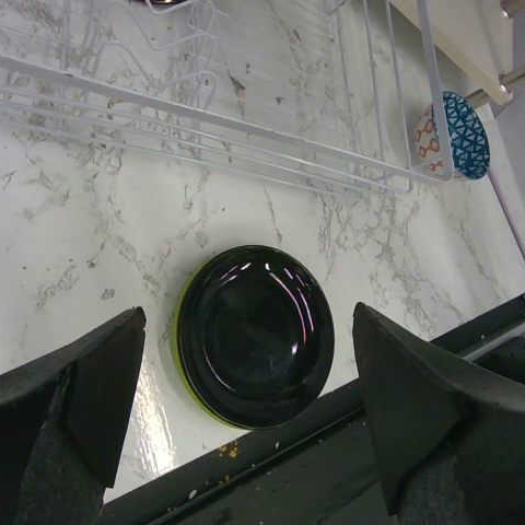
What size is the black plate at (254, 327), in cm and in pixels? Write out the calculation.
Physical size ≈ 14.5 cm
Edges: (254, 246), (254, 428)
Size in pixels = 428 - 246 = 182 px
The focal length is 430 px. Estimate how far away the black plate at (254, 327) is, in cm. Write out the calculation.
Depth = focal length · physical size / size in pixels = 430 · 14.5 / 182 = 34.3 cm
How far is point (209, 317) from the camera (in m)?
0.340
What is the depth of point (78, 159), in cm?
32.7
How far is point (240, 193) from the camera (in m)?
0.401
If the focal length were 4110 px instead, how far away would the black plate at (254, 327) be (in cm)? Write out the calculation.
Depth = focal length · physical size / size in pixels = 4110 · 14.5 / 182 = 327.4 cm
